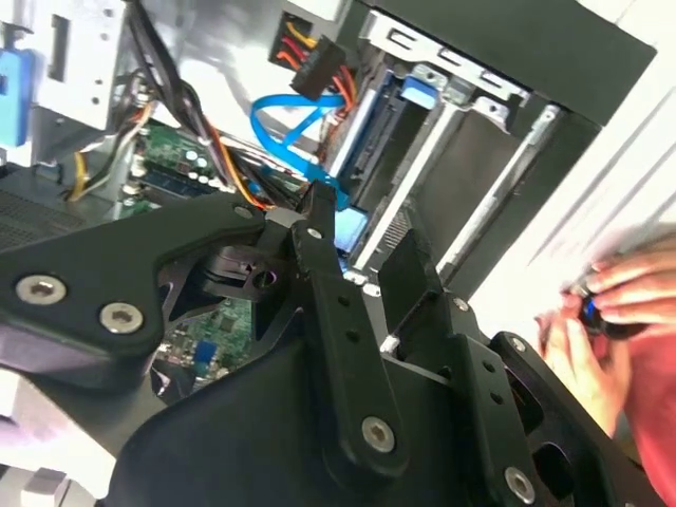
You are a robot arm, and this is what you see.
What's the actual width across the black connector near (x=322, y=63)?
0.5in.
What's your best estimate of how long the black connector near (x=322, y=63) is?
0.9in.
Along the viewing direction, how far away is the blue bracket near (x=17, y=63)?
7.3in.
